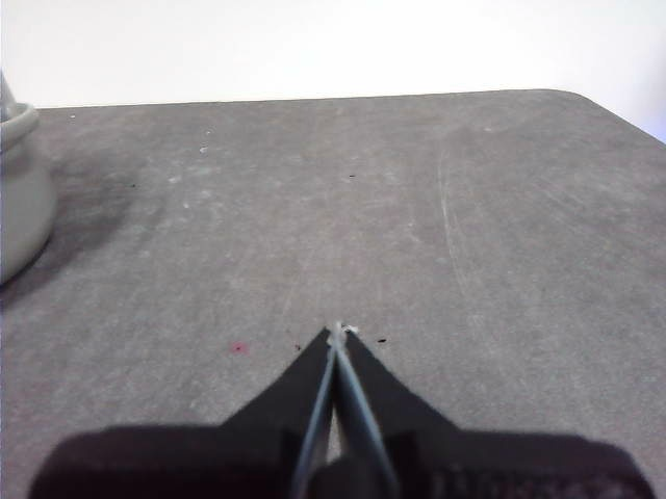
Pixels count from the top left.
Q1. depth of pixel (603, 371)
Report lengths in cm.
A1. ~27.2 cm

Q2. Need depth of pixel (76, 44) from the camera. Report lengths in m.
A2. ~0.650 m

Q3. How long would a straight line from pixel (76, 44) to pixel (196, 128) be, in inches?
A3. ~8.5 in

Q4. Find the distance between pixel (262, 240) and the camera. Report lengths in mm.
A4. ~393 mm

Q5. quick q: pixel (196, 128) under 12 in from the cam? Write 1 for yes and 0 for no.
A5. 0

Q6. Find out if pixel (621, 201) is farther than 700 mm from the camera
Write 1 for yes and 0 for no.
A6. 0

